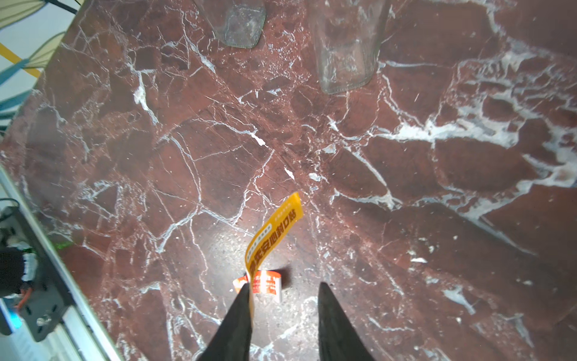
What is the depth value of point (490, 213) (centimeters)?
17.6 cm, roughly.
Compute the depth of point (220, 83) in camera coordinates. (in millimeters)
Looks like 262 mm.
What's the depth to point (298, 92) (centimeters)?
23.3 cm.
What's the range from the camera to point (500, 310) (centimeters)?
Around 16.7 cm.
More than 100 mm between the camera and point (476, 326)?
Yep.
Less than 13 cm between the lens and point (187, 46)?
Nope.
